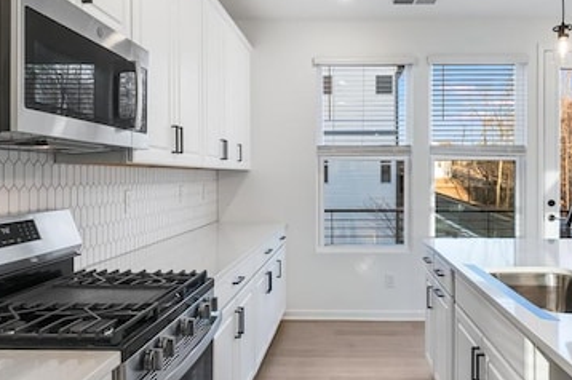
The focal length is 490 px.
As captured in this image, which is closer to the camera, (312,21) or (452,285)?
(452,285)

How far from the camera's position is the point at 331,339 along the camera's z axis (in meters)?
3.92

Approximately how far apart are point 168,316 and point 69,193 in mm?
937

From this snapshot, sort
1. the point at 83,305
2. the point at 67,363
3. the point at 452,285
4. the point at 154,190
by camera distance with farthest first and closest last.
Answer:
the point at 154,190 → the point at 452,285 → the point at 83,305 → the point at 67,363

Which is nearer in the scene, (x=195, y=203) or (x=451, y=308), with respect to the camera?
(x=451, y=308)

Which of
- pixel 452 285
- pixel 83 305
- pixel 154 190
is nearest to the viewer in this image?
pixel 83 305

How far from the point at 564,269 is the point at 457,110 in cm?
255

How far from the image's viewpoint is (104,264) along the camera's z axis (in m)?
2.33

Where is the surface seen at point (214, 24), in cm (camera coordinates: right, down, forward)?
(-43, -104, 318)

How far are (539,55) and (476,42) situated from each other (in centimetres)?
56

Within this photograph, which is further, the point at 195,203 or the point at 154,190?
the point at 195,203

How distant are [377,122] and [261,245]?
1.95 m

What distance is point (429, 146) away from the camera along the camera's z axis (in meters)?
4.35

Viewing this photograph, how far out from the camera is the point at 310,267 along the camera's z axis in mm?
4514

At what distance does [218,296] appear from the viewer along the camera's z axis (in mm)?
2099

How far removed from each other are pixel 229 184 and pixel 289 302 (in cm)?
121

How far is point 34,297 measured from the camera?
164cm

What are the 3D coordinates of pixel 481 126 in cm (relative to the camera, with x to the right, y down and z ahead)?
(179, -57, 433)

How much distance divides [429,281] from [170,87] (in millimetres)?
1844

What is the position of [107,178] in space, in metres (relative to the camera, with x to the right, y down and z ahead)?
(-0.85, -0.06, 2.49)

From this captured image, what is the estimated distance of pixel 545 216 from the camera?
4.23m

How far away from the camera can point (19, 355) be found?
1181mm

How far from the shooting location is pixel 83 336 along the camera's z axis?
1221 mm
